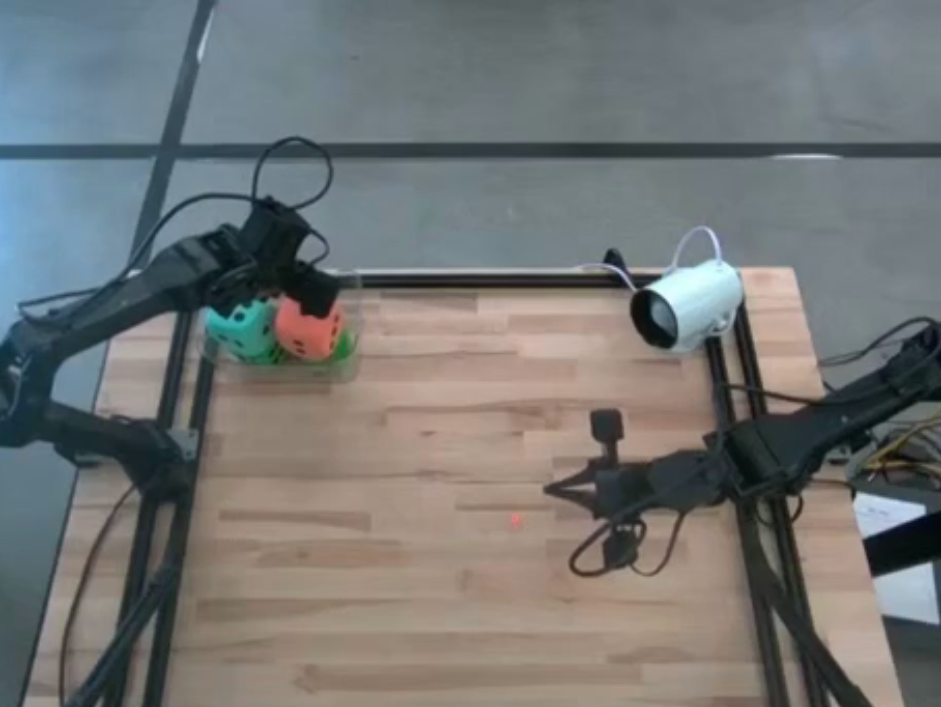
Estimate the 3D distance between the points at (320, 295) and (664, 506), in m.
0.517
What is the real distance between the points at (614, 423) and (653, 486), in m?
0.083
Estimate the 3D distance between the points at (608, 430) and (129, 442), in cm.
61.2
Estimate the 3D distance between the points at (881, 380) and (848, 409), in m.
0.044
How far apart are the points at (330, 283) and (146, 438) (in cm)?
33.0
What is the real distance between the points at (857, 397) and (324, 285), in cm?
64.9
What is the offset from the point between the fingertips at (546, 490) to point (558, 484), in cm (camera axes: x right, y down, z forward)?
1.3, -1.1, -1.6
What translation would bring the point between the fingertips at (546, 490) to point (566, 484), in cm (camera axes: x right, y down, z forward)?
2.2, -1.2, -2.3
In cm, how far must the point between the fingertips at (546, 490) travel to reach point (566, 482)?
3.4
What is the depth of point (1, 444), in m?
0.686
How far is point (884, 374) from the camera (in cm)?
68.8
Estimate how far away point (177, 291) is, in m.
0.721
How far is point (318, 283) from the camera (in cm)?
90.0
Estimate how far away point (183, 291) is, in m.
0.723
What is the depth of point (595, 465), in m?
0.786
